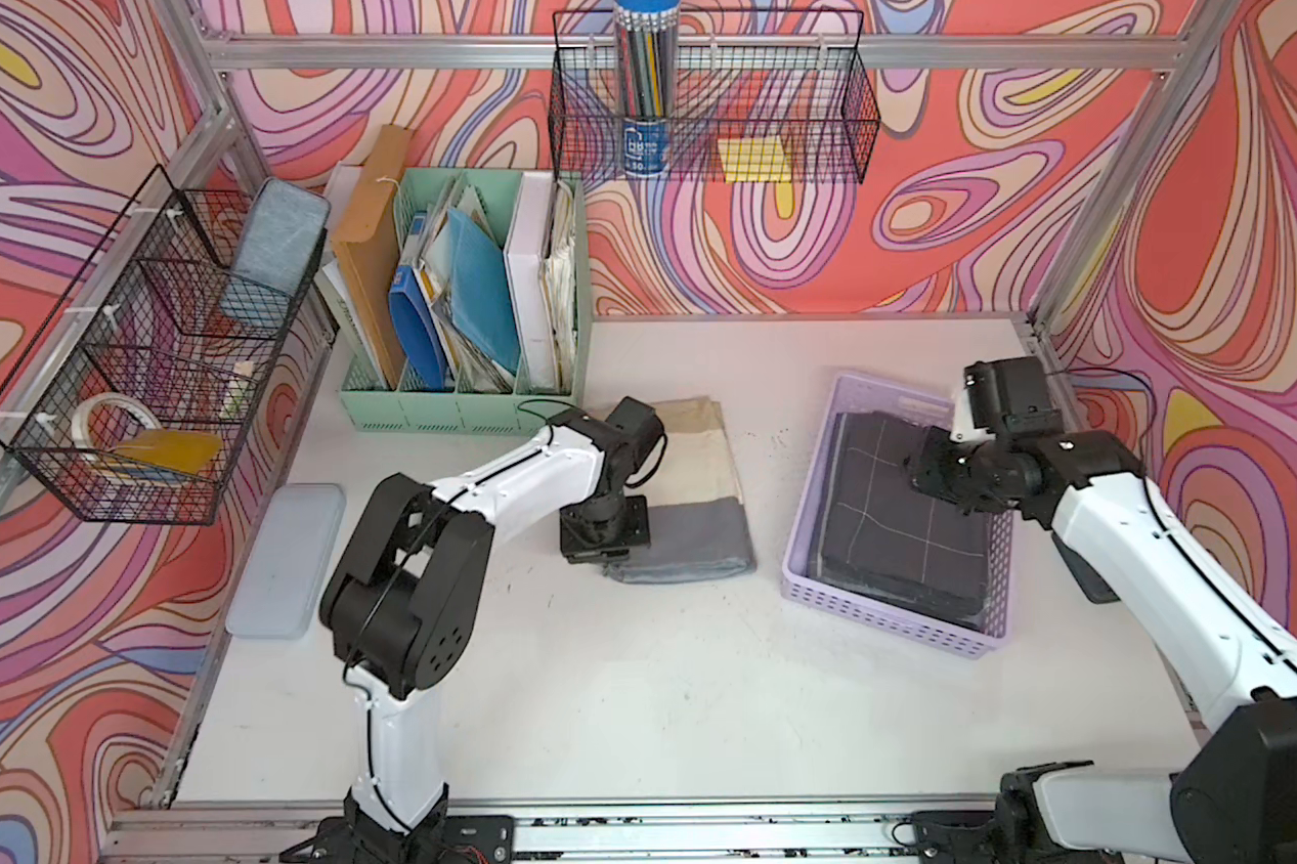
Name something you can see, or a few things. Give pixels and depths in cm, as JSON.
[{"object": "blue folder in organizer", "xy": [419, 328], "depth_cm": 99.7}, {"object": "yellow sticky notes", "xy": [768, 157], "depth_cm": 93.0}, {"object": "brown envelope folder", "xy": [368, 241], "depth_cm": 83.8}, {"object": "white binder in organizer", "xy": [532, 219], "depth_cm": 97.6}]
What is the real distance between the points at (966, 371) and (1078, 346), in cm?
63.5
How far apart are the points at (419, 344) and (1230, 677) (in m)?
0.91
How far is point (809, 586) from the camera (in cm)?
86.7
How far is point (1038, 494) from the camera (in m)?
0.59
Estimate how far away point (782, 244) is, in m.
1.16
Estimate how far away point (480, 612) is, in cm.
54.7
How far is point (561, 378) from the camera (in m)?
1.09
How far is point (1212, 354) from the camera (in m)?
0.89
